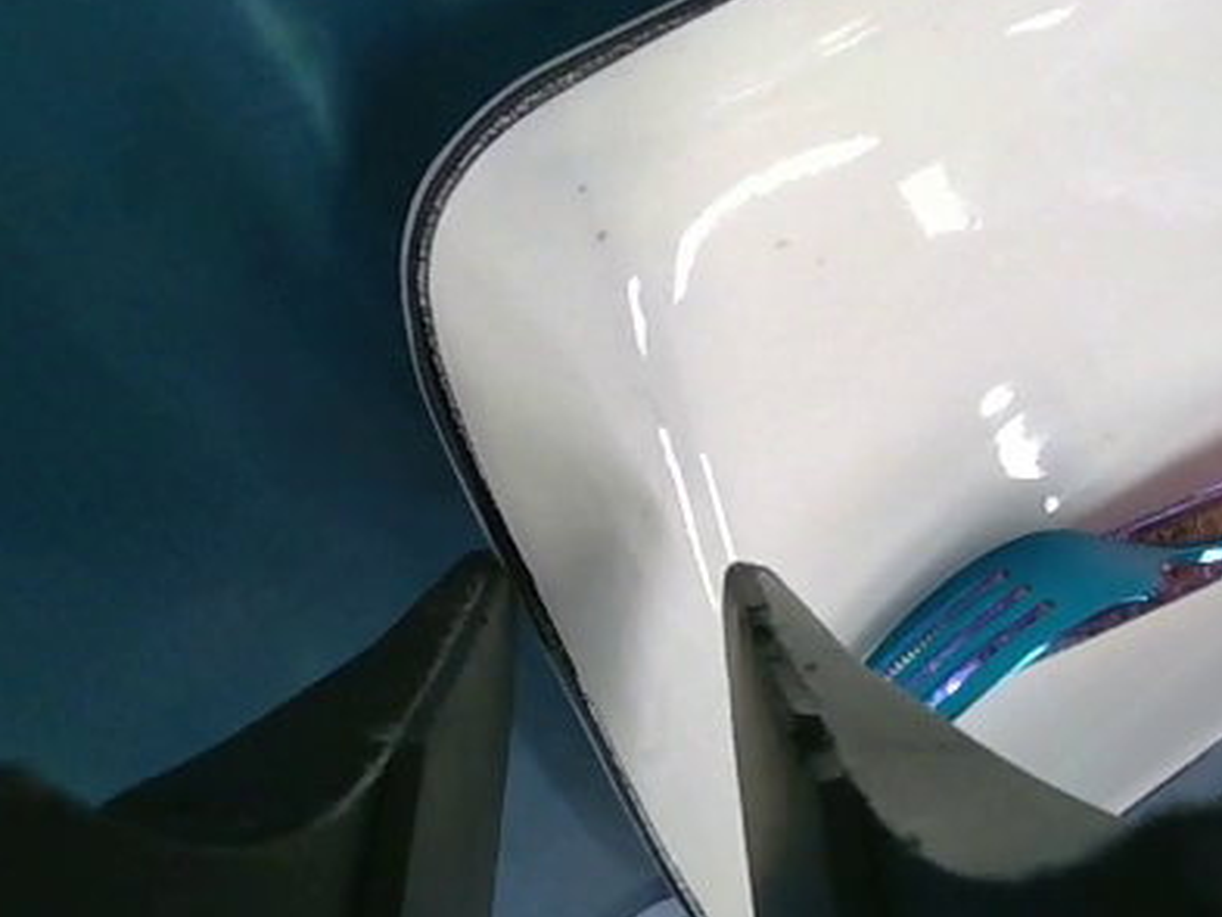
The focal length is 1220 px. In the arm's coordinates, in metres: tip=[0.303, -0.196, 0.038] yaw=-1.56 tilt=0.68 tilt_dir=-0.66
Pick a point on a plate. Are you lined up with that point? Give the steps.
Plate: pixel (1180, 141)
Going straight down, the gripper lands at: (626, 597)
Gap right in the picture ≈ 0.099 m
Gap up in the picture ≈ 0.050 m
Picture right, in the arm's axes = (cos(yaw), sin(yaw)) = (cos(-1.56), sin(-1.56)) = (0.011, -1.000)
Picture up, in the arm's axes = (-sin(yaw), cos(yaw)) = (1.000, 0.011)
Move = gap right × picture right + gap up × picture up = 0.099 × (0.011, -1.000) + 0.050 × (1.000, 0.011) = (0.051, -0.098) m
Target = tip + move = (0.303, -0.196) + (0.051, -0.098) = (0.354, -0.294) m
Distance to move = √(0.051² + (-0.098)²) = 0.110 m
Lined up (within 0.02 m)? 0.110 ≥ 0.02, so no
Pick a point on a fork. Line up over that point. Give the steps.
Fork: pixel (1061, 585)
Going straight down, the gripper lands at: (626, 597)
Gap right in the picture ≈ 0.075 m
Gap up in the picture ≈ -0.016 m
Picture right, in the arm's axes = (cos(yaw), sin(yaw)) = (cos(-1.56), sin(-1.56)) = (0.011, -1.000)
Picture up, in the arm's axes = (-sin(yaw), cos(yaw)) = (1.000, 0.011)
Move = gap right × picture right + gap up × picture up = 0.075 × (0.011, -1.000) + (-0.016) × (1.000, 0.011) = (-0.015, -0.075) m
Target = tip + move = (0.303, -0.196) + (-0.015, -0.075) = (0.288, -0.271) m
Distance to move = √((-0.015)² + (-0.075)²) = 0.076 m
Lined up already (within 0.02 m)? 0.076 ≥ 0.02, so no
